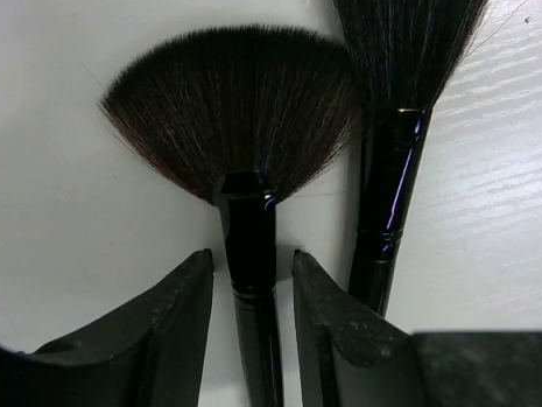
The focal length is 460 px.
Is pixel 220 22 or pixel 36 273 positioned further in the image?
pixel 36 273

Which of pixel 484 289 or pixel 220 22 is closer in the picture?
pixel 220 22

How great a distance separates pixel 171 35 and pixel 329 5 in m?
0.04

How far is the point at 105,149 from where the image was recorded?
0.444 feet

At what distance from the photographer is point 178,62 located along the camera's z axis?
122 millimetres

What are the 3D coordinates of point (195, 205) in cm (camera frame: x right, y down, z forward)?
(-2.4, 0.1, 14.2)

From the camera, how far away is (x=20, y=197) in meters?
0.14

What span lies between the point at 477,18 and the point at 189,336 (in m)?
0.10

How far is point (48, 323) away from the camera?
0.16 m

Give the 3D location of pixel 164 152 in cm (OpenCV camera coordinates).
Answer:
(-3.1, -1.5, 13.1)

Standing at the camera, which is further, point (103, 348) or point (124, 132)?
point (124, 132)

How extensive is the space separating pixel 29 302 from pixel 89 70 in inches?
3.34

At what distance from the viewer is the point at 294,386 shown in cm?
17.2

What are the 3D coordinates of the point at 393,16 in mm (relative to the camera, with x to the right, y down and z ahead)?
(31, -47, 114)

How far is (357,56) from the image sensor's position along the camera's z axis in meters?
0.12

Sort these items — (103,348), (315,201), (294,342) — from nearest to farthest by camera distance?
(103,348), (315,201), (294,342)

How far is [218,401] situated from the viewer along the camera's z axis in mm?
176

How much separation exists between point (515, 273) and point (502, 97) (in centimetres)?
6.1

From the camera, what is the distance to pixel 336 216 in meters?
0.14

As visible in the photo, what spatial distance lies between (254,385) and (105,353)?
10.3cm

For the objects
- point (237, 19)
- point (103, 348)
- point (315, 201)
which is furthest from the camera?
point (315, 201)

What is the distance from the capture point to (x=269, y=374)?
0.514 feet

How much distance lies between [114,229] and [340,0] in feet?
0.31
